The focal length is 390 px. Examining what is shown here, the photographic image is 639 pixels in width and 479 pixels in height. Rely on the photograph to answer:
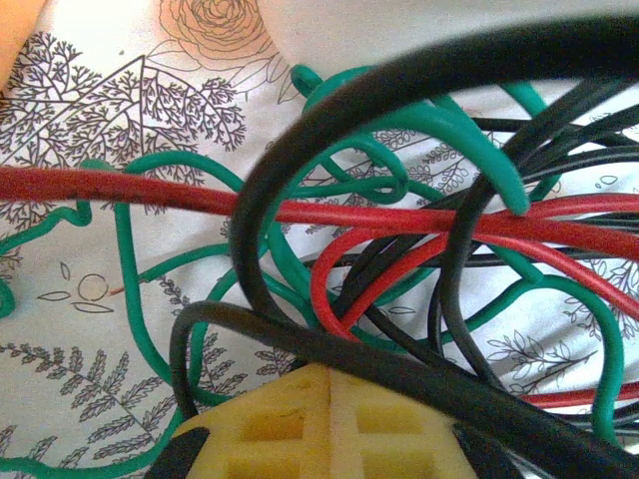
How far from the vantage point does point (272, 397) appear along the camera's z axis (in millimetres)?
74

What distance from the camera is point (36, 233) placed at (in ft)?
0.33

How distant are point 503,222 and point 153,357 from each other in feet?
0.28

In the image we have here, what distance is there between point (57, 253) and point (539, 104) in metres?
0.12

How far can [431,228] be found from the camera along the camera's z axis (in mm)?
70

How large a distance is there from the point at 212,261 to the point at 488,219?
0.07 metres

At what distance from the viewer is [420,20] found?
6.8 centimetres

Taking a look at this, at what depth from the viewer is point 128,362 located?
0.317 feet

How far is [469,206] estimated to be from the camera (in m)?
0.07

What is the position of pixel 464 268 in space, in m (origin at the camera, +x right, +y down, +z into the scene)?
(0.039, 0.008, 0.106)

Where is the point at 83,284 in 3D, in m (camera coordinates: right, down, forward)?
(-0.062, 0.012, 0.099)

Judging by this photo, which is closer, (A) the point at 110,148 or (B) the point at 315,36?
(B) the point at 315,36

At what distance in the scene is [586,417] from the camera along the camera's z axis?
10.1cm

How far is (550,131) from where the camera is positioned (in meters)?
0.06

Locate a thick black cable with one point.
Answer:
[399,369]
